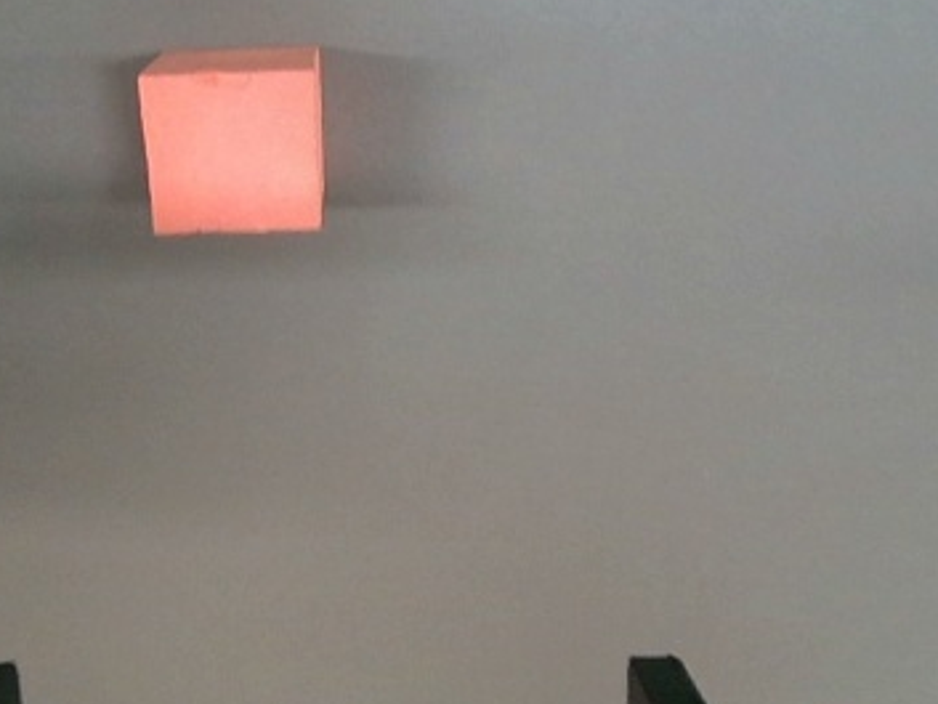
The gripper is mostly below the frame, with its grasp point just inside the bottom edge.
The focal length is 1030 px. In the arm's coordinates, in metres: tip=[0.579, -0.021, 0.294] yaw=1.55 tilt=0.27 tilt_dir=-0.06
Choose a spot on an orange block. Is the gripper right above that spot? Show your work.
Orange block: at (232, 142)
Spot straight below the gripper: (366, 180)
Gap right in the picture ≈ -0.046 m
Gap up in the picture ≈ 0.032 m
Picture right, in the arm's axes = (cos(yaw), sin(yaw)) = (cos(1.55), sin(1.55)) = (0.021, 1.000)
Picture up, in the arm's axes = (-sin(yaw), cos(yaw)) = (-1.000, 0.021)
Move = gap right × picture right + gap up × picture up = -0.046 × (0.021, 1.000) + 0.032 × (-1.000, 0.021) = (-0.033, -0.045) m
Goal = tip + move = (0.579, -0.021) + (-0.033, -0.045) = (0.546, -0.066) m
Length of the move = √((-0.033)² + (-0.045)²) = 0.056 m
Lined up (within 0.02 m)? 0.056 ≥ 0.02, so no
